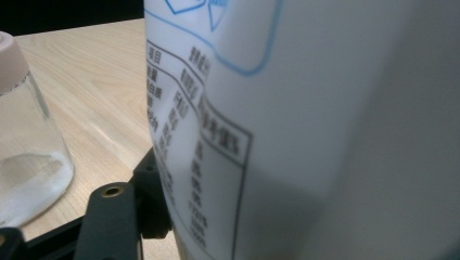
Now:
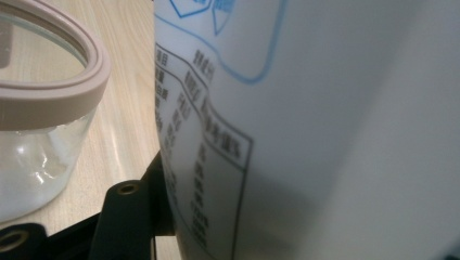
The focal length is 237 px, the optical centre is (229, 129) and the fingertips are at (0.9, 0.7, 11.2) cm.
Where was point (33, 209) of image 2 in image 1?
[44, 208]
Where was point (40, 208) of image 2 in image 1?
[51, 206]
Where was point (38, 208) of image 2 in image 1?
[49, 206]
